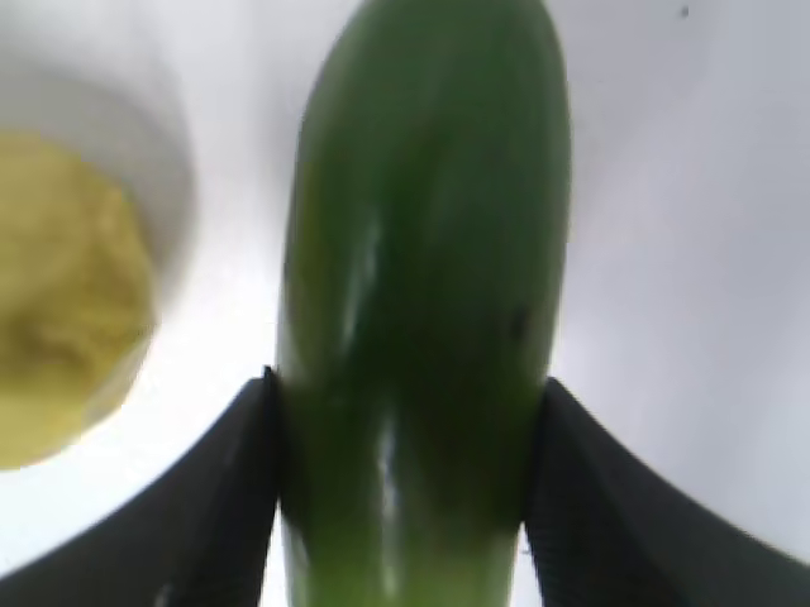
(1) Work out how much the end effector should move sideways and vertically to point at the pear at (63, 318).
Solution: Left: 5.6cm, up: 2.5cm.
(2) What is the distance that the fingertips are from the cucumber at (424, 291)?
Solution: 3.9cm.
